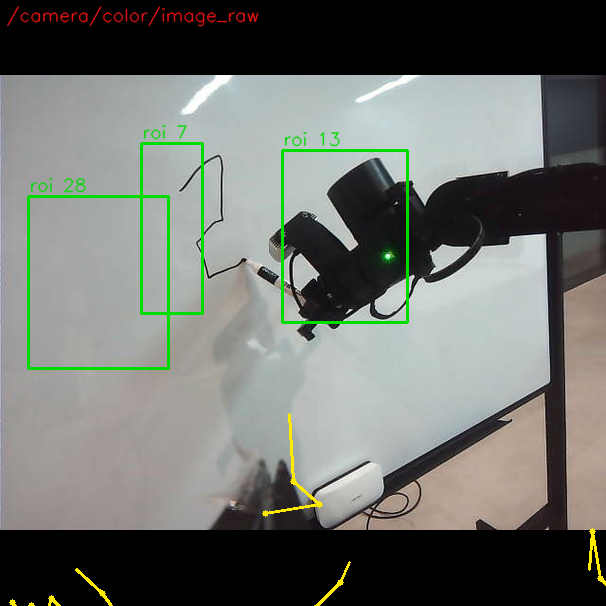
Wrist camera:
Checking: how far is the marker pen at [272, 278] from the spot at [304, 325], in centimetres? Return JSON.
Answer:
{"value_cm": 12}
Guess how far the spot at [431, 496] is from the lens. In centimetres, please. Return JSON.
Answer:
{"value_cm": 166}
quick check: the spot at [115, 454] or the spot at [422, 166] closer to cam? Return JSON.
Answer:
{"value": "spot at [115, 454]"}
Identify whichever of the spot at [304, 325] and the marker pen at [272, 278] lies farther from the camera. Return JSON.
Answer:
{"value": "marker pen at [272, 278]"}
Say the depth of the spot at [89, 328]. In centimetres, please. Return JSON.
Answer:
{"value_cm": 50}
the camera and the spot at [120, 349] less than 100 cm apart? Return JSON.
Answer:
{"value": true}
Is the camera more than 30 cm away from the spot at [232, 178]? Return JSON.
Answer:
{"value": true}
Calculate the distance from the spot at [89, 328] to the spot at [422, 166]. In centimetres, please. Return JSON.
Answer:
{"value_cm": 55}
